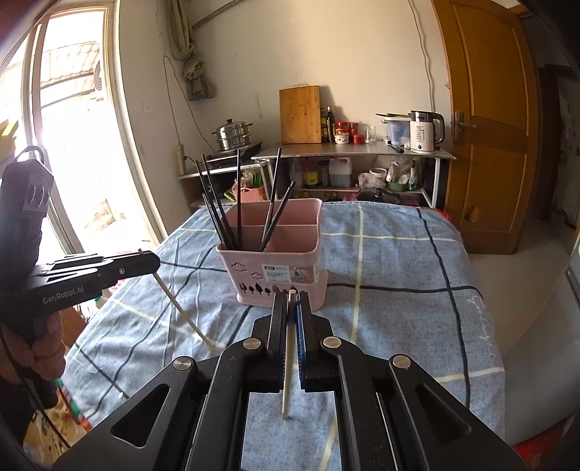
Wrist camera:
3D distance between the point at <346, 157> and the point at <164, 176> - 130.4 cm
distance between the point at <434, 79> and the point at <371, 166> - 88.0 cm
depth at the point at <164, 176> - 137.3 cm
